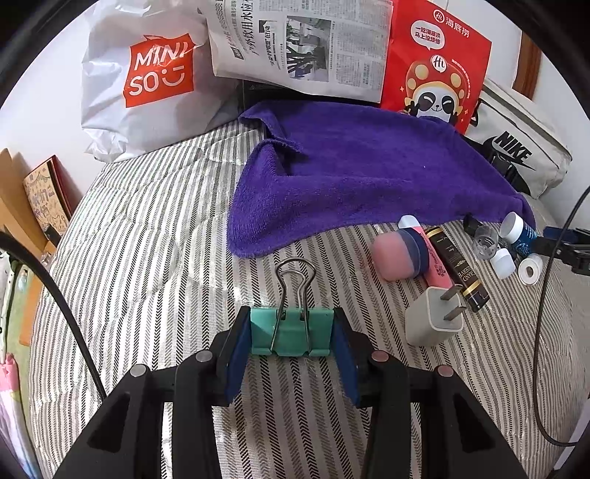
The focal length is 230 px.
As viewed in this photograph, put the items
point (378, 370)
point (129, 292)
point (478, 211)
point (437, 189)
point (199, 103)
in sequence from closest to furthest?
point (378, 370) < point (129, 292) < point (437, 189) < point (478, 211) < point (199, 103)

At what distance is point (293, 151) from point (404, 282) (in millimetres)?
144

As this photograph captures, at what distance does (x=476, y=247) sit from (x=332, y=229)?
5.83 inches

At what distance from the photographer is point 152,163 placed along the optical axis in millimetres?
225

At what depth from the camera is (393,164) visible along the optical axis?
226mm

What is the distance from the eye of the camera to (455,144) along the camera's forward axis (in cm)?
27.3

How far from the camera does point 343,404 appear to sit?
9.7 centimetres

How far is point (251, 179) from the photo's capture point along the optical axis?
15.1cm

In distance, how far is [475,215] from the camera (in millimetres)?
178

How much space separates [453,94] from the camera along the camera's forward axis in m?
0.245

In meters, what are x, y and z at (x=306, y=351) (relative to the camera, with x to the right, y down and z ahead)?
(0.008, 0.049, 0.109)

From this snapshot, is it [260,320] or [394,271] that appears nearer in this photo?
[260,320]

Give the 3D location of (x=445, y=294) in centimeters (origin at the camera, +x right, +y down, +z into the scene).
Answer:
(8.4, 2.1, 10.1)

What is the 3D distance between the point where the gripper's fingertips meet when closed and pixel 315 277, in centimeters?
2.9

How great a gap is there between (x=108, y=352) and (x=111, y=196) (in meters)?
0.178

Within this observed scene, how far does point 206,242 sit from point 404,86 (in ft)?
1.208

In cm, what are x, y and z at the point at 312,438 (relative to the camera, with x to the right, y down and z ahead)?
(1.1, 9.1, 8.6)

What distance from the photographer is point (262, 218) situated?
0.140 meters

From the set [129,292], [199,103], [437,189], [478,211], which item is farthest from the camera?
[199,103]

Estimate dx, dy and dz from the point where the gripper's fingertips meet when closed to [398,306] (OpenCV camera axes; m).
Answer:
(0.069, -0.003, 0.000)

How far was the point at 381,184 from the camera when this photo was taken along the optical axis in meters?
0.146

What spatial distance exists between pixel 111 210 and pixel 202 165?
11.1 centimetres

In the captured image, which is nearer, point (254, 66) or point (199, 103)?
point (254, 66)

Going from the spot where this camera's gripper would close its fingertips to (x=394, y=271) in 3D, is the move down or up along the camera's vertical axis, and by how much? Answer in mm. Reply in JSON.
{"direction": "up", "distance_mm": 25}

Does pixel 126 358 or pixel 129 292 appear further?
pixel 129 292

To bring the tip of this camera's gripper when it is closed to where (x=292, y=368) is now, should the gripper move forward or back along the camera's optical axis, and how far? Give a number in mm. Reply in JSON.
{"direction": "back", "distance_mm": 22}

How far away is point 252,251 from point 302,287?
39 millimetres
